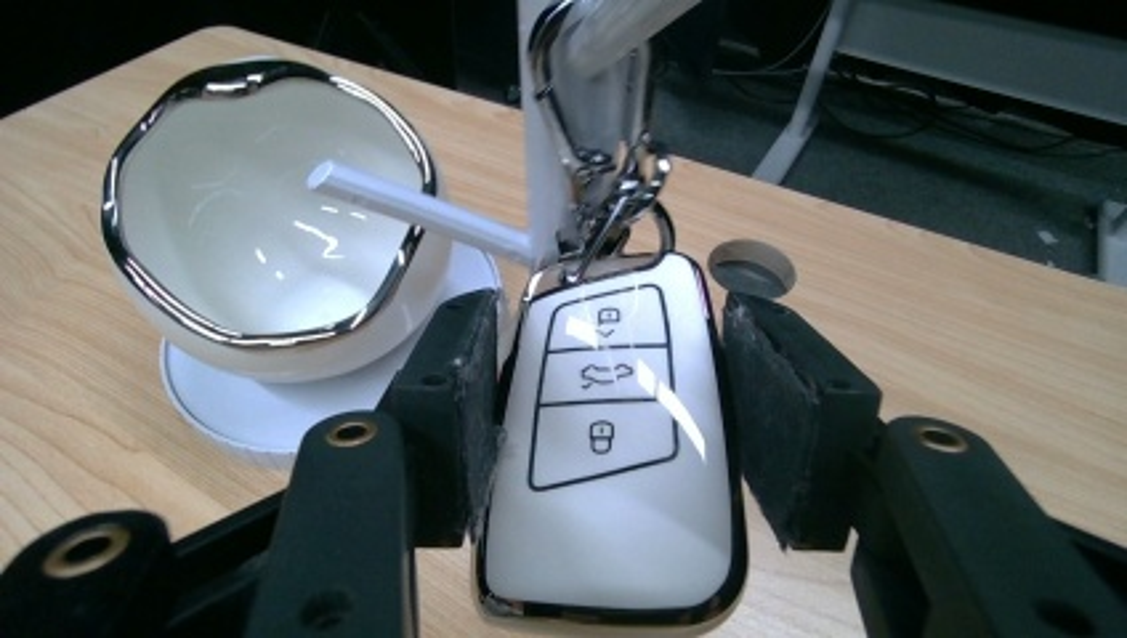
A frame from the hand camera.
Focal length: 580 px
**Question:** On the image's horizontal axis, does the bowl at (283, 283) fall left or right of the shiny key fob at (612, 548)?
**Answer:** Left.

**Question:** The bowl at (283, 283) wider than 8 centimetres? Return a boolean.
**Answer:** True

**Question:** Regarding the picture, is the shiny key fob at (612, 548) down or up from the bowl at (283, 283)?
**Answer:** Down.

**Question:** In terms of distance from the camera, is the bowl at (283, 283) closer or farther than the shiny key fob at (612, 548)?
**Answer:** Farther.

